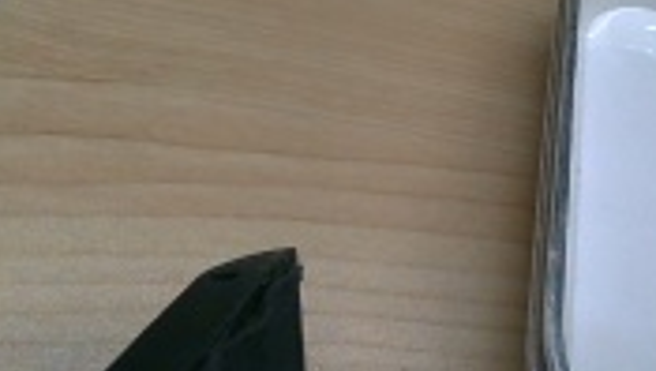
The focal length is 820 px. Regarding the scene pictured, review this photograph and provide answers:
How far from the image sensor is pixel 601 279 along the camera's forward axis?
5.18 inches

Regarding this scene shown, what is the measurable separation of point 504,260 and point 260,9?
0.07 metres

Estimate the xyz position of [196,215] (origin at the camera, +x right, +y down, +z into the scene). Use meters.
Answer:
(-0.020, 0.005, 0.138)

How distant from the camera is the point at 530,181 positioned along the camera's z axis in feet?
0.51

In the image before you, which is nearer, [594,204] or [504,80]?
[594,204]

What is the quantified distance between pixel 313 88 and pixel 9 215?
0.192 ft

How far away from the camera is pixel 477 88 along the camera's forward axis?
0.562 feet

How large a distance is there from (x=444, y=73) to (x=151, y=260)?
0.07 m

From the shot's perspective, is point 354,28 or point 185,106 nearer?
point 185,106

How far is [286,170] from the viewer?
0.15 m

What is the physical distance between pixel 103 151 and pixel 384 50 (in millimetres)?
61

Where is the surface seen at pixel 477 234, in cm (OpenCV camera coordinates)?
(2.7, 0.9, 14.3)

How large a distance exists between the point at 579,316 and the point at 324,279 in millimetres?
42

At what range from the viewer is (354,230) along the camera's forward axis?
0.14 meters

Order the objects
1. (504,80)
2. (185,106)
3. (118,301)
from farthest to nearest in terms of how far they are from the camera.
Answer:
(504,80)
(185,106)
(118,301)

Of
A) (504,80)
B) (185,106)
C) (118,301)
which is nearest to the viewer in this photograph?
(118,301)

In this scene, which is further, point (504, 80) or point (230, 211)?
point (504, 80)

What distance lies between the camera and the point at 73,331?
12.1 centimetres

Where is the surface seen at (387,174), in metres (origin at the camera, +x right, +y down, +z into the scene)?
(0.011, -0.002, 0.150)

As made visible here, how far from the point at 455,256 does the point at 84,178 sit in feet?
0.20

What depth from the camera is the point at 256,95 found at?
158mm

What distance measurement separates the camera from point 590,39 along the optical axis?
0.18m

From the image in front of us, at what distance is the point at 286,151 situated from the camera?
0.15 meters
